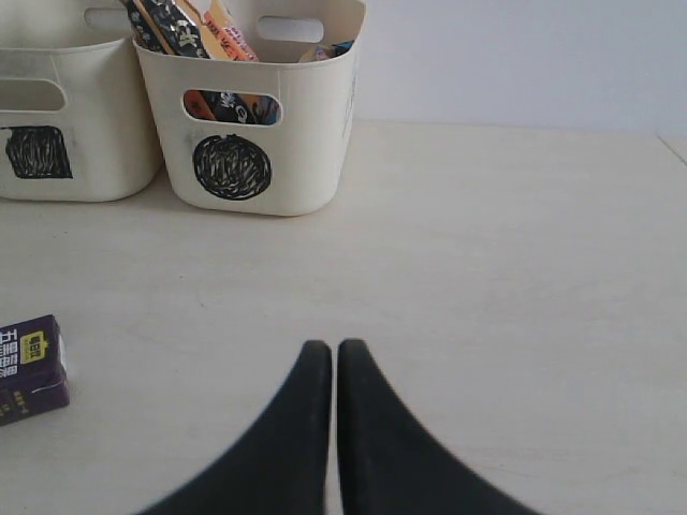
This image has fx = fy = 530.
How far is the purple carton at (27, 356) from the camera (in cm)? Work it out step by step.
True size ≈ 5.6 cm
Endpoints: (23, 322), (35, 414)
Apparent size = √((35 − 23)² + (414 − 322)²) = 93 px
Distance = focal length × true size ÷ apparent size = 530 × 5.6 ÷ 93 = 31.9 cm
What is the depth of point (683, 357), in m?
0.360
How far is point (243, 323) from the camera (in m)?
0.374
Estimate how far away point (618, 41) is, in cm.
58.9
